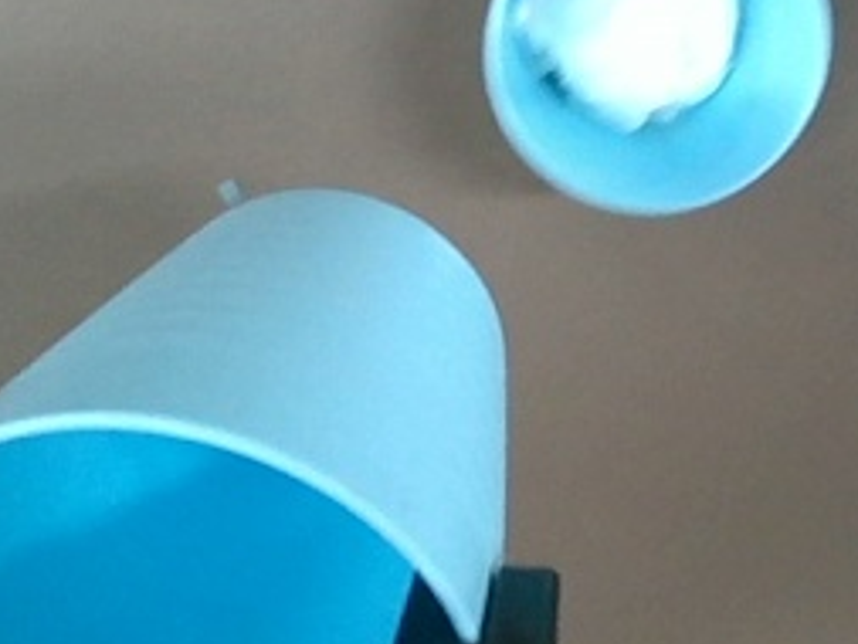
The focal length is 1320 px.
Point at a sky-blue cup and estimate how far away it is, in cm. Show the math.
Position in the image: (696, 161)
Edge pixels: (483, 44), (829, 44)
Span in pixels = 829 - 483 = 346 px
Physical span ≈ 8.3 cm
Depth = focal length × physical span / span in pixels = 1320 × 8.3 / 346 = 31.7 cm
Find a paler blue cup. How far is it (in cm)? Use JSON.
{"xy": [167, 544], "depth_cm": 20.6}
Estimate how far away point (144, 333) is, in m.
0.152
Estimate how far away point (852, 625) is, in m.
0.435
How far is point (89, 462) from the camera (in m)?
0.204
